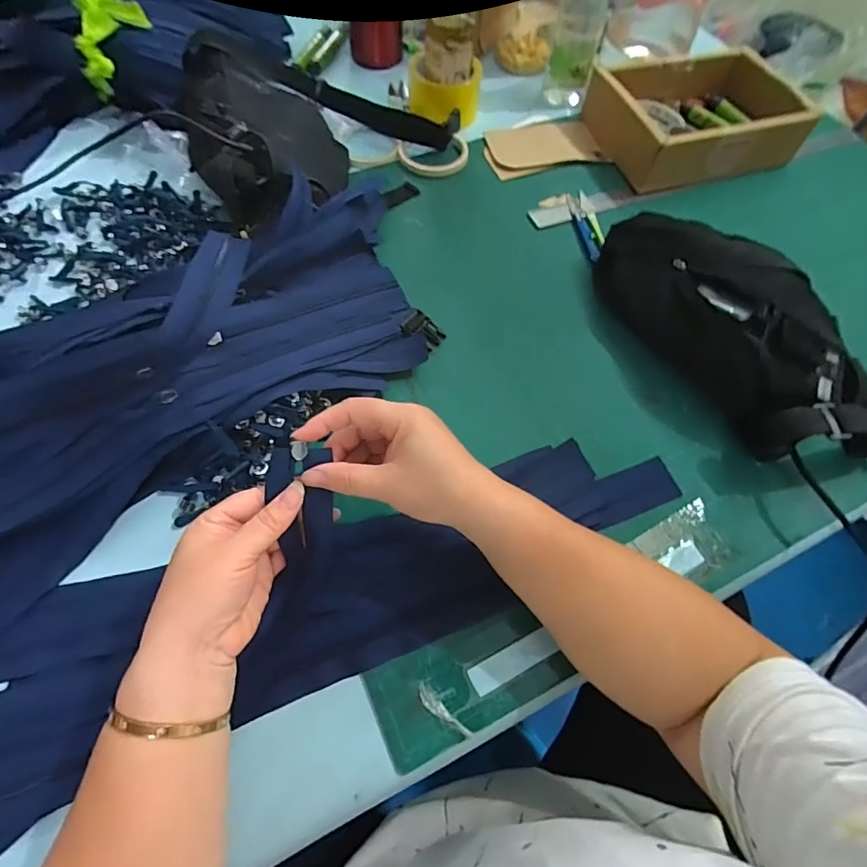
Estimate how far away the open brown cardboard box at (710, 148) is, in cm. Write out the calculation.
Edge pixels: (592, 139), (816, 107)
Real span ≈ 29.6 cm
Span in the image = sqrt((816 - 592)^2 + (139 - 107)^2) = 226 px
Focal length ≈ 470 px
Distance = focal length * real span / span in the image = 470 * 29.6 / 226 = 61.6 cm
